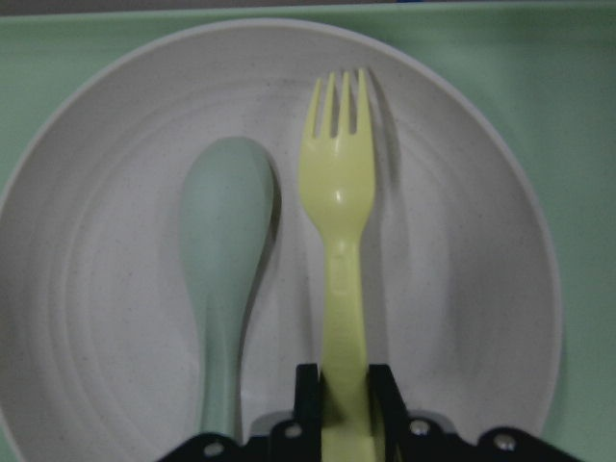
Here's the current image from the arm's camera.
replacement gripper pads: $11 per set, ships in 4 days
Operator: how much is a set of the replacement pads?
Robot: $11 per set
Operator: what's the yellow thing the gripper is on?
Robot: It's a fork.
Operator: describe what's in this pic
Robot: A black gripper is at the handle of a yellow fork lying next to a pale grey-green spoon on a whitish round plate, with a light green surface underneath.
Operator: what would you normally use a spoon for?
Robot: It's for scooping up and eating food like soup or cereal.
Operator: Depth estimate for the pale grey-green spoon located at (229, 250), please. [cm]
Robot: The scene depth at the pale grey-green spoon located at (229, 250) is 15.5 cm.
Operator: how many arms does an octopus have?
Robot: Eight
